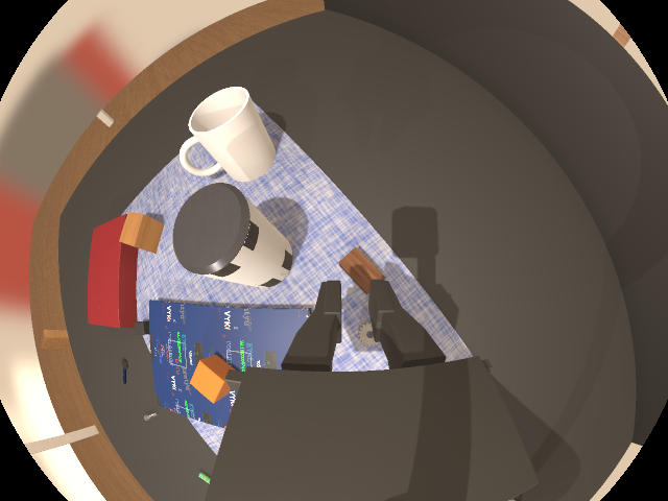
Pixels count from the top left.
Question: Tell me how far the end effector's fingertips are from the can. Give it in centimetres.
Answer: 8.3cm

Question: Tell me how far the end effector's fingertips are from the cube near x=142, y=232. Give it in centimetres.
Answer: 29.7cm

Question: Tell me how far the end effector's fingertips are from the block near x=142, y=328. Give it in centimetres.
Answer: 29.9cm

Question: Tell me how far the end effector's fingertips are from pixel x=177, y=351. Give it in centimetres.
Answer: 23.8cm

